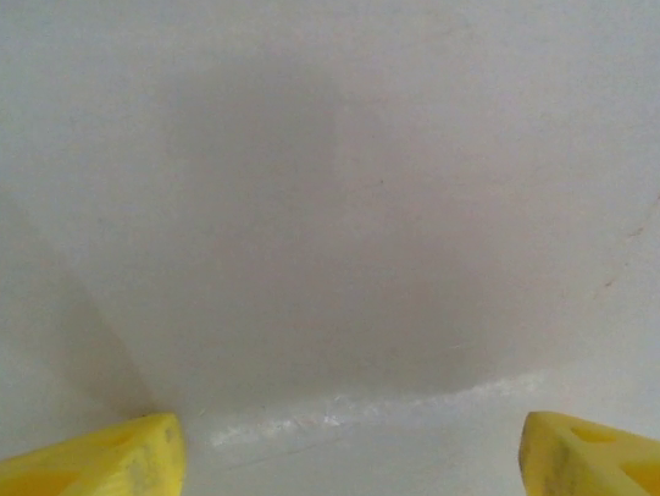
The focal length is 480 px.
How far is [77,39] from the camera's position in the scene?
76 millimetres

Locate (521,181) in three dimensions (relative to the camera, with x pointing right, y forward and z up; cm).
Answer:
(3.7, 9.3, 1.3)

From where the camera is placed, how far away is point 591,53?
0.292 ft

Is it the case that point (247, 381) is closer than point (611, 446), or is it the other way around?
point (611, 446)

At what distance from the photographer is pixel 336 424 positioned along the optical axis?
9.9cm

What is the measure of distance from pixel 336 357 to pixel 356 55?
0.185ft

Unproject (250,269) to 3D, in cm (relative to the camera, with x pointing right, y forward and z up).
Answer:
(-1.4, 8.8, -0.4)

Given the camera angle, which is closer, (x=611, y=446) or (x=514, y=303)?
(x=611, y=446)

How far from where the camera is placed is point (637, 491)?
6.0 centimetres

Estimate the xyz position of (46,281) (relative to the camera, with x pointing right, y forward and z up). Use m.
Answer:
(-0.049, 0.083, -0.006)

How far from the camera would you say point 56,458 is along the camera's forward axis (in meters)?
0.074

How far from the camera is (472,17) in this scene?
0.084 metres

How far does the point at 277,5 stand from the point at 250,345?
0.196ft

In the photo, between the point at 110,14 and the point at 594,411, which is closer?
the point at 110,14

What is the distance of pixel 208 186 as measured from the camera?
0.084m

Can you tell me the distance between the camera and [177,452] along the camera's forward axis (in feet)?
0.301

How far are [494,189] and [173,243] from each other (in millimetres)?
61

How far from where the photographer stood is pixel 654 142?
0.095m

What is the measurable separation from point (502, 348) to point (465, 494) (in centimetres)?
3.7

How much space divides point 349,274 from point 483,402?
0.043 m

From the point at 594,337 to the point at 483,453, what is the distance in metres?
0.036
